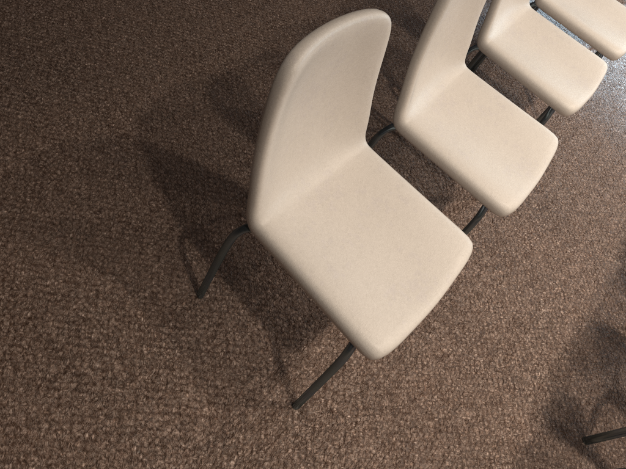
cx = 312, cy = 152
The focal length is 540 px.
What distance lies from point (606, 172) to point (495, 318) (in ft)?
3.61

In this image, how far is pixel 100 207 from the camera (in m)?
1.65

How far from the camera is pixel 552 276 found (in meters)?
2.03

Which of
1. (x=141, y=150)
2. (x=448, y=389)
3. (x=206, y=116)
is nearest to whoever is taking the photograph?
(x=448, y=389)

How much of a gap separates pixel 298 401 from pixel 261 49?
1410mm

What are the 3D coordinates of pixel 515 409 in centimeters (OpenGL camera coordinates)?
(63, -80, -167)

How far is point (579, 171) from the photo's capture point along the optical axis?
2446 mm

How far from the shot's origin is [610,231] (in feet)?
7.46

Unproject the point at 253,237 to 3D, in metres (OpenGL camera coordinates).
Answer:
(-0.19, -0.28, -1.75)

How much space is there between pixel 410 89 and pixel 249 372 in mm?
914

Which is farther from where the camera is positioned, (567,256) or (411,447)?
(567,256)

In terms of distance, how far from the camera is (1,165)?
64.3 inches

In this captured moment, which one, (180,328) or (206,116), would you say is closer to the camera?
(180,328)

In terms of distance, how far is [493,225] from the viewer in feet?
6.86

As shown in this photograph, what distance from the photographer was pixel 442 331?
69.0 inches

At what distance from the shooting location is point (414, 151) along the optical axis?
7.22 feet

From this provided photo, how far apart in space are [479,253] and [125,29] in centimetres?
162

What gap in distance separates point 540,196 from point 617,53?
68cm

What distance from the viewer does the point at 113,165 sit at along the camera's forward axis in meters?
1.75

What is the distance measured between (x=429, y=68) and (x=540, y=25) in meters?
0.78

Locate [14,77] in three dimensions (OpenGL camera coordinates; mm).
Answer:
(-1020, 255, -1833)

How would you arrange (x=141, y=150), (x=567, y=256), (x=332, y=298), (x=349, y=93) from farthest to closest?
(x=567, y=256), (x=141, y=150), (x=349, y=93), (x=332, y=298)

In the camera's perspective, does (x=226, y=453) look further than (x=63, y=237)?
No
